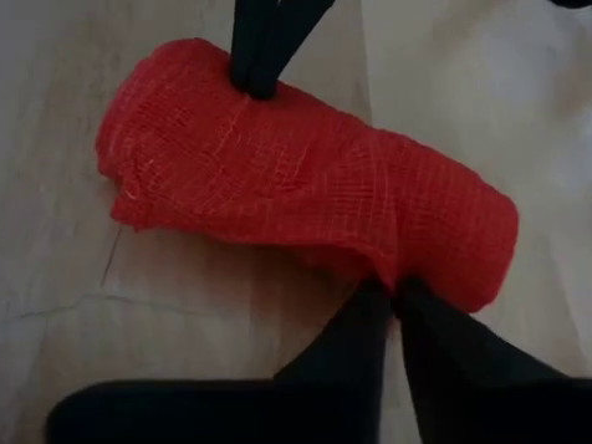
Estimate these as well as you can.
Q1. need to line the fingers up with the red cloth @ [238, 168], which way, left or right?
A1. I'm going with left.

